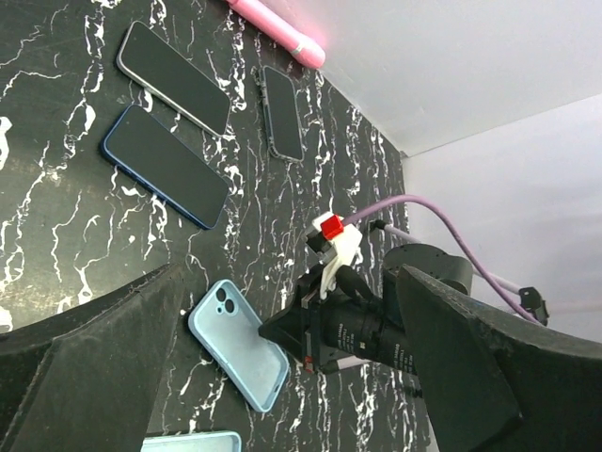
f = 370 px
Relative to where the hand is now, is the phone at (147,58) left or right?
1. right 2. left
2.
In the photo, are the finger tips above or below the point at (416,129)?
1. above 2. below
2.
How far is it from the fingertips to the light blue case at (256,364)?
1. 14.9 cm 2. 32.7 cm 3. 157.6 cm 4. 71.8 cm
2.
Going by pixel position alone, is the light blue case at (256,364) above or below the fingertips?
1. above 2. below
2.
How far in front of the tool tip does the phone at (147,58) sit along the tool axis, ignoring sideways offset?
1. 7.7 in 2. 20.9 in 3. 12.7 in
3.
